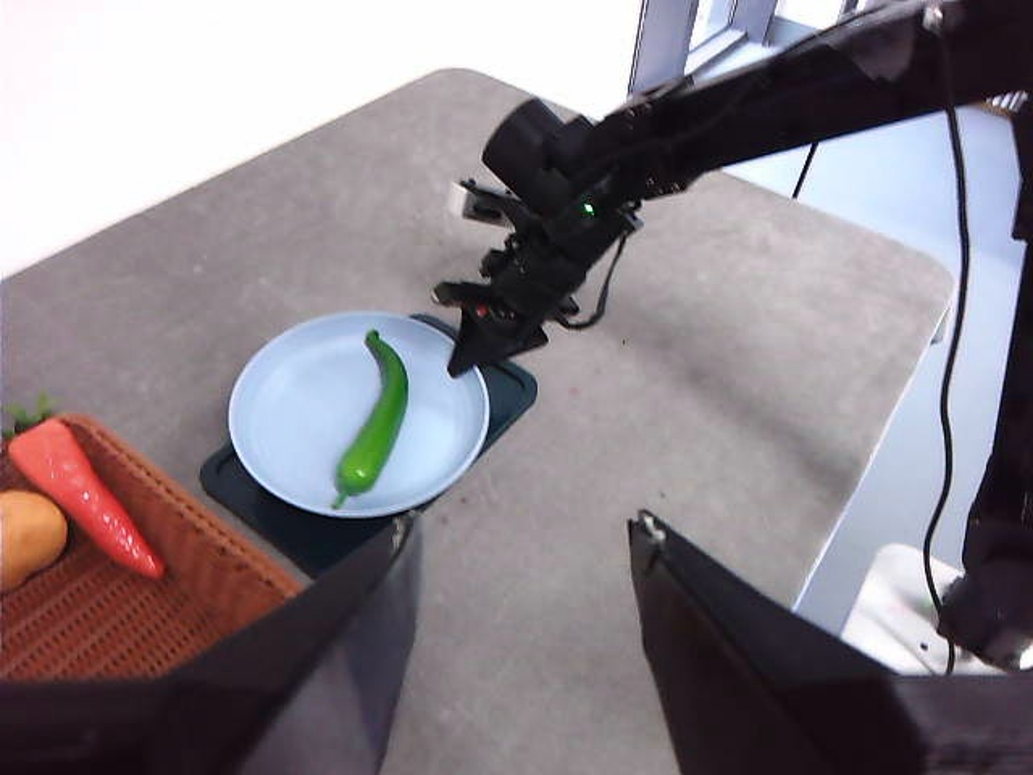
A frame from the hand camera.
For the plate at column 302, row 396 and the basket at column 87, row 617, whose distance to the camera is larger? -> the plate
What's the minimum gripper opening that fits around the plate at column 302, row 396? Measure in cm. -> 21.4 cm
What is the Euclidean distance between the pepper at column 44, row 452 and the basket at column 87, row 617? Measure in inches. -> 4.6 in
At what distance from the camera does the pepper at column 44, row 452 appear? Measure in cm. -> 50.9 cm
